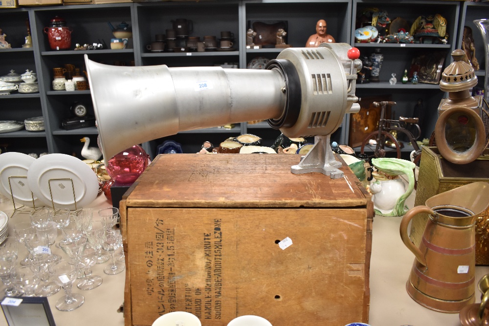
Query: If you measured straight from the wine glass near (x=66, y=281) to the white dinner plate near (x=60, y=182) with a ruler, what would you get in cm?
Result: My estimate is 42 centimetres.
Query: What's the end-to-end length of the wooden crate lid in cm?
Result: Roughly 52 centimetres.
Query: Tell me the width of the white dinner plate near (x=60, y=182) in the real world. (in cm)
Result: About 21 centimetres.
